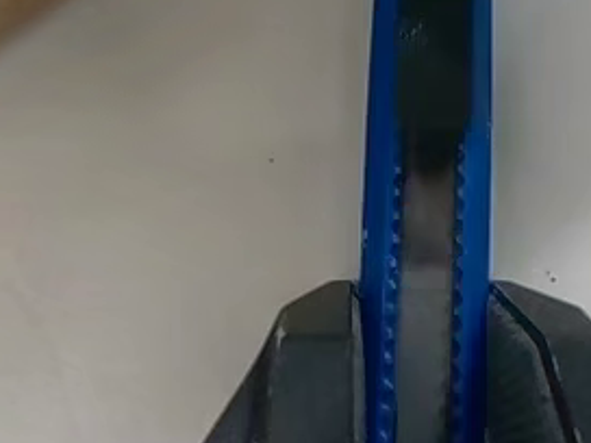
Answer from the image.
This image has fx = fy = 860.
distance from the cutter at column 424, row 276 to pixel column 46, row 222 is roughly 0.048 m
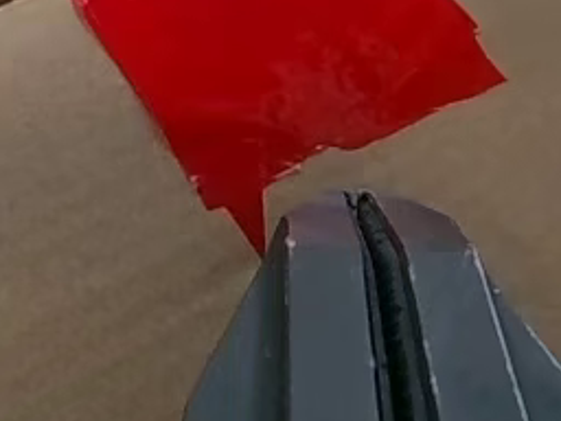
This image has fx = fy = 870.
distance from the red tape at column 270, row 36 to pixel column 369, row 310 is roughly 0.066 m
